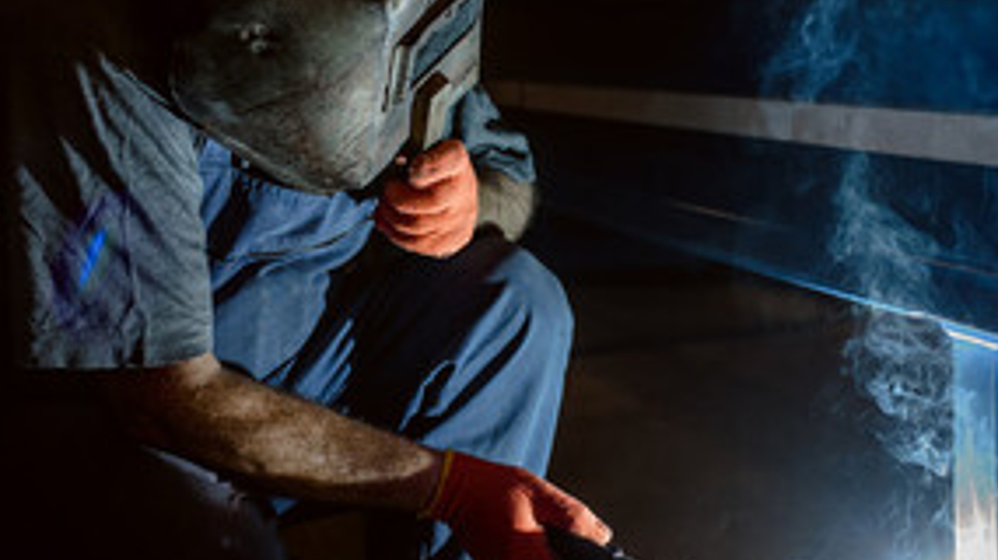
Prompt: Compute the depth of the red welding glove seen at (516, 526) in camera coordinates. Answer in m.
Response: 1.35 m

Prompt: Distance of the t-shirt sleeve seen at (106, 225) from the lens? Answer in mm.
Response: 1242 mm

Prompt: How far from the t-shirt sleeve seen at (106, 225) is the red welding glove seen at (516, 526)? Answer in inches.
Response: 17 in

